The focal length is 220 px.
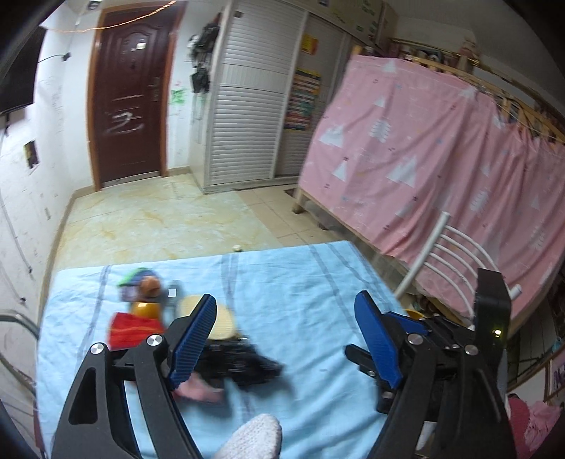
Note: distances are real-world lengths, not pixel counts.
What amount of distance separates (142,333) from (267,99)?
6.720 feet

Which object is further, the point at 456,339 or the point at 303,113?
the point at 303,113

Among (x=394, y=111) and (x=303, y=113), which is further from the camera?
(x=303, y=113)

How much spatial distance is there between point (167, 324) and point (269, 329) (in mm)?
132

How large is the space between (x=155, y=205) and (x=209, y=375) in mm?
1906

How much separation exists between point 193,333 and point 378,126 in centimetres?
156.8

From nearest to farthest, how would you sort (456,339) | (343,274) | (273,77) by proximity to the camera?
(456,339) < (343,274) < (273,77)

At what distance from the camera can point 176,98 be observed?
5.494ft

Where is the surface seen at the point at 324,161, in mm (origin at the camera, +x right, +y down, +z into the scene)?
(316, -609, 1574)

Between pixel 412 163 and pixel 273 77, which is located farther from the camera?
pixel 273 77

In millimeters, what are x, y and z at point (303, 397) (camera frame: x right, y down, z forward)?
(22, 176, 195)

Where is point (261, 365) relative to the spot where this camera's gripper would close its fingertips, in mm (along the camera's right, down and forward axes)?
(-21, 89, 58)

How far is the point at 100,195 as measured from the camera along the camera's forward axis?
1.624 meters

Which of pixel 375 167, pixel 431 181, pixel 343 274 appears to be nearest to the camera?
pixel 343 274

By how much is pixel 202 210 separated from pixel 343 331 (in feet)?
5.639

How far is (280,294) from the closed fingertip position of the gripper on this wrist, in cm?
18.6

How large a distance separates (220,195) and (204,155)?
1.411ft

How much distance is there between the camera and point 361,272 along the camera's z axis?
1.251 feet

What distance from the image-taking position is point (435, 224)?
3.711 ft

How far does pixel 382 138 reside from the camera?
1236 millimetres

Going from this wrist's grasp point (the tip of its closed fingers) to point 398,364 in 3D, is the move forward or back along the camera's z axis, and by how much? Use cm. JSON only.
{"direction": "back", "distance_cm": 6.8}

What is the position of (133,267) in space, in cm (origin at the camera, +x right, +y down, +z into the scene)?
(-23.7, 4.3, 28.2)

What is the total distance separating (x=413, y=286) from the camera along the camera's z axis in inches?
45.58

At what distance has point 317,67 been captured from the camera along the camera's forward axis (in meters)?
1.725

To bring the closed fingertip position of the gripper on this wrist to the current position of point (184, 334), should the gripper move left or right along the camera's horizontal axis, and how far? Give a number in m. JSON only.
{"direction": "left", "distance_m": 0.041}

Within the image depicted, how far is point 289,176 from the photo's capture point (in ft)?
8.060

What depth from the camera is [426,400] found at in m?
0.040
